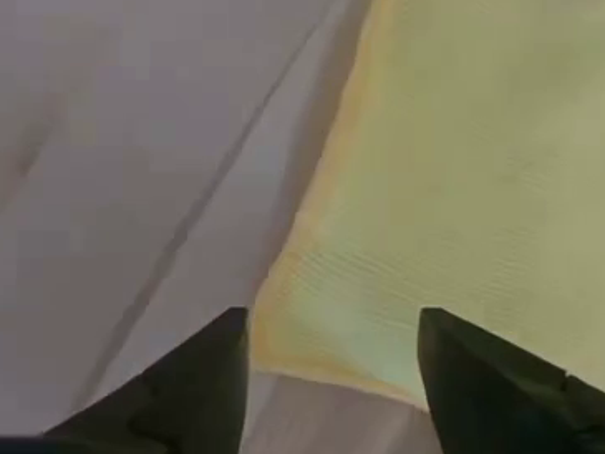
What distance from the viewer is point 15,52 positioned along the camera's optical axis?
0.132 meters

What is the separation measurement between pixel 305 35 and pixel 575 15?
0.094 metres

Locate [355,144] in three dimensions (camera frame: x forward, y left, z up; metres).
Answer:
(0.159, -0.015, 0.024)

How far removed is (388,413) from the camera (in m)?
0.167

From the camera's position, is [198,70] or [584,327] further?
[584,327]

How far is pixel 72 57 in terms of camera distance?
0.136 meters

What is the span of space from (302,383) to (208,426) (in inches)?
3.56

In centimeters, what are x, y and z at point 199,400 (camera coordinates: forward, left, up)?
(6.7, 1.3, -2.2)

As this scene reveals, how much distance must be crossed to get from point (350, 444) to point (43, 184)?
0.379ft

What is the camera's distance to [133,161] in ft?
0.464

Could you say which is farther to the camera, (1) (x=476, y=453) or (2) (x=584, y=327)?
(2) (x=584, y=327)

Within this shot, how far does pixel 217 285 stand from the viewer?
150 mm

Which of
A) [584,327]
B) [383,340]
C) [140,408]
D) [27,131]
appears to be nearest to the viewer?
[140,408]

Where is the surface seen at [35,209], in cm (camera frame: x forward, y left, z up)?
(13.5, 6.8, 0.4)

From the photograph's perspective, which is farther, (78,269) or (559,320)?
(559,320)

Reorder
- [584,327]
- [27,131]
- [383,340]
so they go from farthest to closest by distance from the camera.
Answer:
[584,327], [383,340], [27,131]

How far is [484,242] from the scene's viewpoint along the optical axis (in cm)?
17.4

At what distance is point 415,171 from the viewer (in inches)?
6.51

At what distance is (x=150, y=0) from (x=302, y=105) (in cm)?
4.9

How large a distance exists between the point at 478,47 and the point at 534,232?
6.2cm

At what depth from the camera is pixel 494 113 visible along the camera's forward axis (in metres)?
0.172

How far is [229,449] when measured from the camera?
0.085 meters

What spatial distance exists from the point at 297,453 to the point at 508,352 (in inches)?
3.75
